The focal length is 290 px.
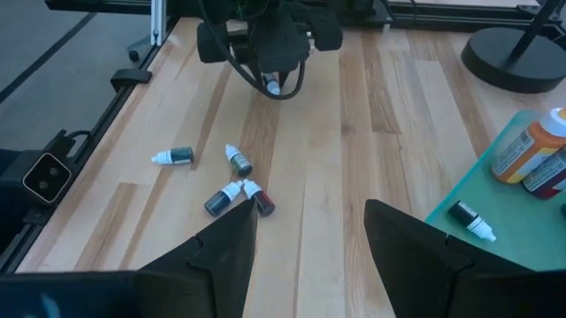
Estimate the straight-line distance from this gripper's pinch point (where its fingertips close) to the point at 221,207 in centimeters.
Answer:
21.6

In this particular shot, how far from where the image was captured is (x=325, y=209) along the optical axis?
0.32m

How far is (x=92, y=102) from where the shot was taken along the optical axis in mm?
1698

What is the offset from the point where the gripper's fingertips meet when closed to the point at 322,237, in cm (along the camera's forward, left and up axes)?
(19.3, -3.0, -6.1)

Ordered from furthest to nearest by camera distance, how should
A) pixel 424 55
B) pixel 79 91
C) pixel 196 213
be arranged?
pixel 79 91, pixel 424 55, pixel 196 213

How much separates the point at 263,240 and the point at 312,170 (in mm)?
107

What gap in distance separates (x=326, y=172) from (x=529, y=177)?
0.23 m

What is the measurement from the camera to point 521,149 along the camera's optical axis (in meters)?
0.31

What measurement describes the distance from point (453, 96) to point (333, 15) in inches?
8.78

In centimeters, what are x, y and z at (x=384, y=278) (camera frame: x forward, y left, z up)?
(9.1, -3.2, -3.7)

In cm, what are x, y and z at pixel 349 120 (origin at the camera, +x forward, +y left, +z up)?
(40.7, -9.3, 5.8)

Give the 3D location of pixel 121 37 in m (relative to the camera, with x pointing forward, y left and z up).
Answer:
(2.133, 1.216, 0.928)

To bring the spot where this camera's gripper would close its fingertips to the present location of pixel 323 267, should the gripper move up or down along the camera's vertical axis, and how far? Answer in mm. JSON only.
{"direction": "down", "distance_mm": 86}

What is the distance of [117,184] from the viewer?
13.37 inches

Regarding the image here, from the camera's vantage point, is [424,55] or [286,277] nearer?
[286,277]

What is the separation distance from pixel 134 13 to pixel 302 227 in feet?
1.89

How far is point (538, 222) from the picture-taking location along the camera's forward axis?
1.023 ft

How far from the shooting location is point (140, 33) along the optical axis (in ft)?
7.11

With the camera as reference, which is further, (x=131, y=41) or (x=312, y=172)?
(x=131, y=41)

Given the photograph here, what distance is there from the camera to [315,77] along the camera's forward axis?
18.40 inches

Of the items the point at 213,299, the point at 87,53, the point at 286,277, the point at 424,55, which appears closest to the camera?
the point at 213,299

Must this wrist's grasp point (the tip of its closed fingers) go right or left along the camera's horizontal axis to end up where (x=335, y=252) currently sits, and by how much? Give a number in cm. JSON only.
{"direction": "right", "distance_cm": 4.2}

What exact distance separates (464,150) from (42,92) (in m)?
2.25

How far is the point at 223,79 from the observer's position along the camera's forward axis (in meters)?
0.46

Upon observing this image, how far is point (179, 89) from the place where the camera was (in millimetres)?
446

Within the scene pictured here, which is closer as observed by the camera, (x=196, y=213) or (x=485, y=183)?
(x=196, y=213)

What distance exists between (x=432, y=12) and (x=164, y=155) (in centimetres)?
57.6
